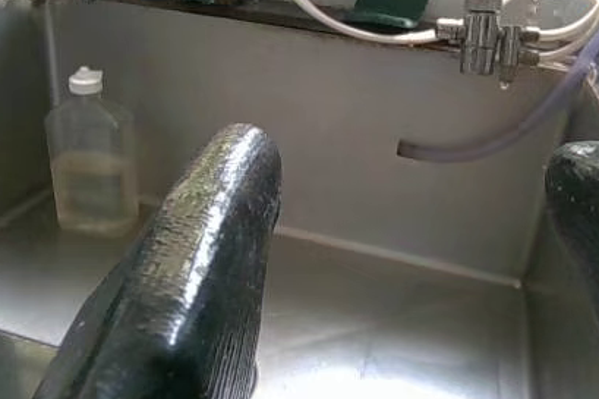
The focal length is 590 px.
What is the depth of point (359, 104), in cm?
55.2
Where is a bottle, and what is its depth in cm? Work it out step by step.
Location: (92, 154)
Opposite edges: (83, 66), (100, 235)
Size in the image = √((100 − 83)² + (235 − 66)²) = 170 px
Actual size ≈ 17.3 cm
Depth = focal length × actual size / size in the image = 590 × 17.3 / 170 = 60.0 cm
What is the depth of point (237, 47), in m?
0.566
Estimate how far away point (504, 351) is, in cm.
48.9
